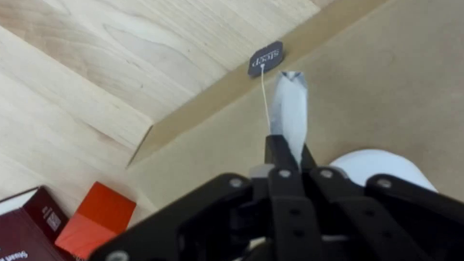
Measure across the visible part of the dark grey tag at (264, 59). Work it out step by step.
Actual size ≈ 3.3 cm
Endpoints: (247, 69), (284, 49)
Size in pixels = √((284 - 247)² + (69 - 49)²) = 42 px
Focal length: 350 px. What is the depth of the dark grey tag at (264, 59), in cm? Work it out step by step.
Distance = focal length · actual size / size in pixels = 350 · 3.3 / 42 = 27.5 cm
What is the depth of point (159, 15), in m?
0.296
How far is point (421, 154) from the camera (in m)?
0.245
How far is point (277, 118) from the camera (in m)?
0.170
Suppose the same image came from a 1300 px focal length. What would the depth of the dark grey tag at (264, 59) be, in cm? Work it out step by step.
Distance = focal length · actual size / size in pixels = 1300 · 3.3 / 42 = 102.1 cm
